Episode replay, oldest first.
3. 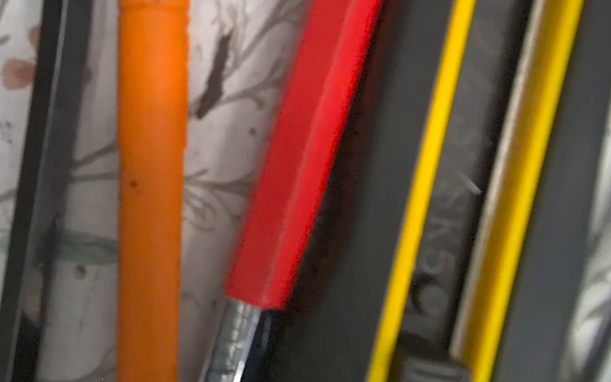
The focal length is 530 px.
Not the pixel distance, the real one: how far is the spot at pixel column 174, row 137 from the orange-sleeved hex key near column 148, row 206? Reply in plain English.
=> My estimate is 1.1 cm.
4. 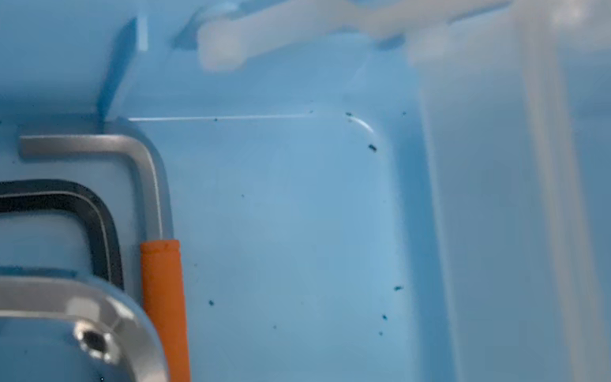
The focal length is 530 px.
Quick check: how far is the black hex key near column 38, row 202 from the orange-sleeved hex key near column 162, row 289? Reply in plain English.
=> I get 4.0 cm.
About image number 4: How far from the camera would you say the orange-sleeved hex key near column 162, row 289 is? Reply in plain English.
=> It's about 13.4 cm away.
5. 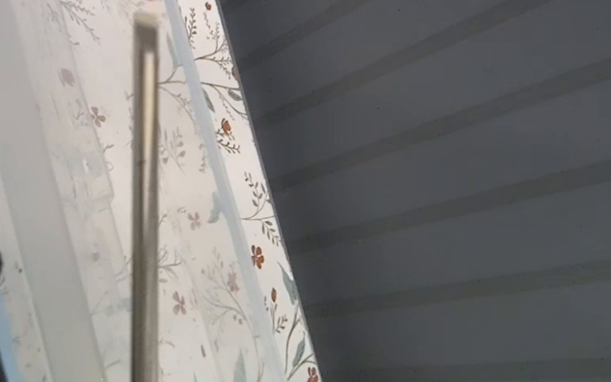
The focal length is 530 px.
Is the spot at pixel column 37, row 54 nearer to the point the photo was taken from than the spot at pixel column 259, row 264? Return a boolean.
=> true
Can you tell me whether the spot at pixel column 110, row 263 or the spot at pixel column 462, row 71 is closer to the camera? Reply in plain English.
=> Pretty sure it's the spot at pixel column 110, row 263.
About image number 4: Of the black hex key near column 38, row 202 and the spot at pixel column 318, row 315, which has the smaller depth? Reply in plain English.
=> The closer one is the black hex key near column 38, row 202.
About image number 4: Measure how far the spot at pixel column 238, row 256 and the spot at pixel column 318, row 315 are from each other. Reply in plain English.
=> Close to 3.0 cm.
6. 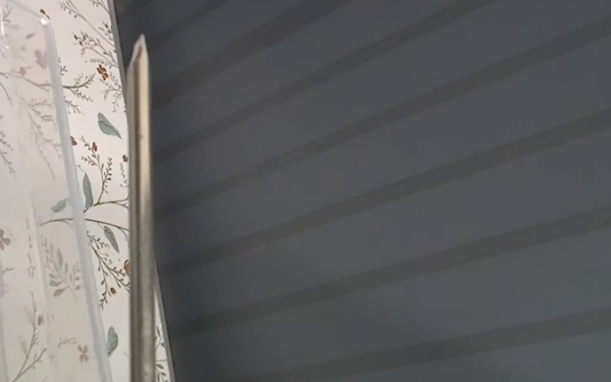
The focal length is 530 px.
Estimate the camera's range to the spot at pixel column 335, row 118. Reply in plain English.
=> The depth is 48.8 cm.
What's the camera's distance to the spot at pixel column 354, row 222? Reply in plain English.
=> The spot at pixel column 354, row 222 sits about 46.7 cm away.
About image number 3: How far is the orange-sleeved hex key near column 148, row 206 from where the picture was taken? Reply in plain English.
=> Approximately 8.0 cm.
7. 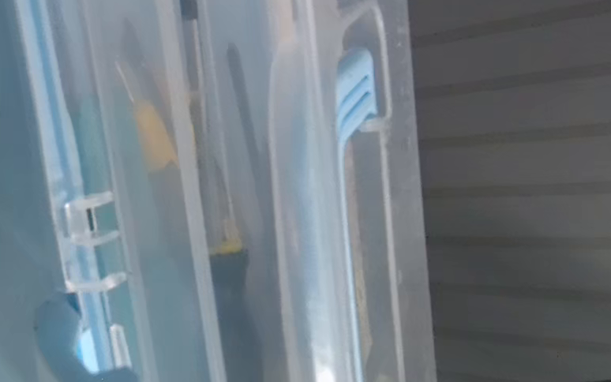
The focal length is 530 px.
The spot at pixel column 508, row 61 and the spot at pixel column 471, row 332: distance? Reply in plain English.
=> I'd say 30.6 cm.
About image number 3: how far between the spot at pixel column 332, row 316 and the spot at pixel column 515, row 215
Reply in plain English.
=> approx 2.9 cm
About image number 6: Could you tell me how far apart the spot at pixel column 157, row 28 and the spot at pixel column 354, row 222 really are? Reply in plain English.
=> My estimate is 29.9 cm.
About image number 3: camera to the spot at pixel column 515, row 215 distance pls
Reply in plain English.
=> Close to 9.0 cm.
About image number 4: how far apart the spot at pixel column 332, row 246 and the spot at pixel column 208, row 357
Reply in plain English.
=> Approximately 5.0 cm.
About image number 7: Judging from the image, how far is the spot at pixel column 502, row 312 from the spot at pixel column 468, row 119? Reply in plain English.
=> Looks like 21.9 cm.
